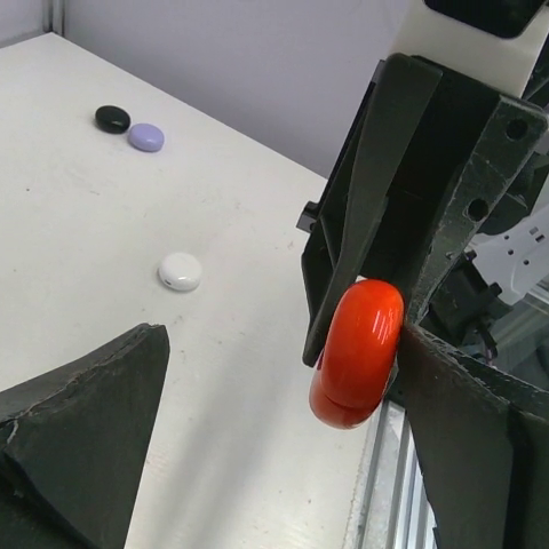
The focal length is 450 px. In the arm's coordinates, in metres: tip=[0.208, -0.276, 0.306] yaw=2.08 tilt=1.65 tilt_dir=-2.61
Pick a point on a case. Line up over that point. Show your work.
Case: at (359, 349)
Spot straight below the gripper: (157, 546)
Gap right in the picture ≈ 0.018 m
Gap up in the picture ≈ -0.015 m (as if seen from straight overhead; perspective puts the point's pixel above the landing spot)
Picture right, in the arm's axes = (cos(yaw), sin(yaw)) = (cos(2.08), sin(2.08)) = (-0.487, 0.873)
Picture up, in the arm's axes = (-sin(yaw), cos(yaw)) = (-0.873, -0.487)
Move = gap right × picture right + gap up × picture up = 0.018 × (-0.487, 0.873) + (-0.015) × (-0.873, -0.487) = (0.004, 0.023) m
Goal = tip + move = (0.208, -0.276) + (0.004, 0.023) = (0.212, -0.253) m
Length of the move = √(0.004² + 0.023²) = 0.023 m
Lined up before the move (within 0.02 m)? 0.023 ≥ 0.02, so no
